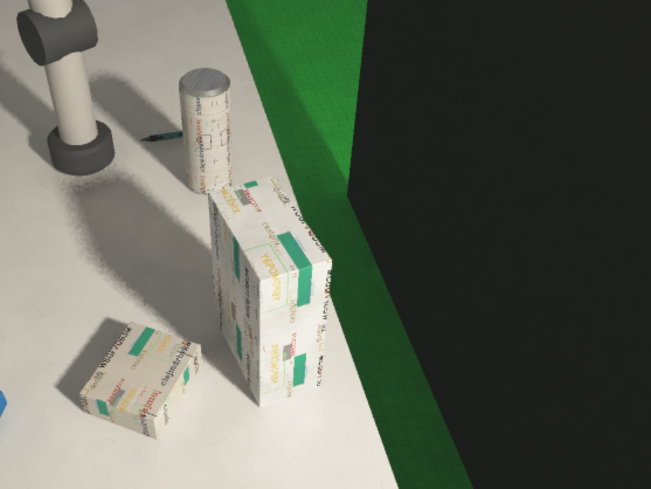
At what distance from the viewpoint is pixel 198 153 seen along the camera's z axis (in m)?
0.791

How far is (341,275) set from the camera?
167.2cm

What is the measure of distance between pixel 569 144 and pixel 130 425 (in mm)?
591

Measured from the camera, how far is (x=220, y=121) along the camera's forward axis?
2.523 feet

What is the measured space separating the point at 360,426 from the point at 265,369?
0.097 meters

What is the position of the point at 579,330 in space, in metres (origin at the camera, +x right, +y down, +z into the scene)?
(0.303, 0.104, 0.926)

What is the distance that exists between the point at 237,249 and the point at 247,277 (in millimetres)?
22

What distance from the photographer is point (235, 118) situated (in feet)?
3.101

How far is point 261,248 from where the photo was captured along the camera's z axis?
55.1cm

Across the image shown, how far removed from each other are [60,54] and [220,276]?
30.4 cm

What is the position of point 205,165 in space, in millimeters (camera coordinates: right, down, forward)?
(-130, -85, 800)

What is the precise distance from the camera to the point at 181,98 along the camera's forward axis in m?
0.757

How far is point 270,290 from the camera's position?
53.8 cm

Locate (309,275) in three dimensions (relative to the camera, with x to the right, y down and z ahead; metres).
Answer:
(-0.012, 0.023, 0.547)

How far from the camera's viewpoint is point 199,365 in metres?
0.656

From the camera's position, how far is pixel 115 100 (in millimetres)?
962
